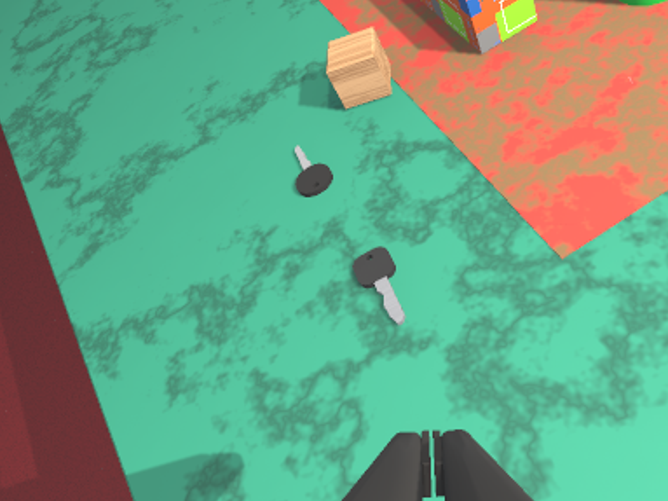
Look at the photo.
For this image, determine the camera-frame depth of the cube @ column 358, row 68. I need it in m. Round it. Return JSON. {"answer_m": 0.42}
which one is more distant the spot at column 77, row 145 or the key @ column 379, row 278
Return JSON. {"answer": "spot at column 77, row 145"}
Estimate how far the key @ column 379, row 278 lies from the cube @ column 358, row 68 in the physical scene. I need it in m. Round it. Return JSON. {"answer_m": 0.16}
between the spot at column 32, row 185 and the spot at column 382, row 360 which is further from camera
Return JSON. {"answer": "spot at column 32, row 185"}
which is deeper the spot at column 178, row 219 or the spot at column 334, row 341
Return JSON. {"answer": "spot at column 178, row 219"}
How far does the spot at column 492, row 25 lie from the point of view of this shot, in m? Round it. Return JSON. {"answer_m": 0.40}
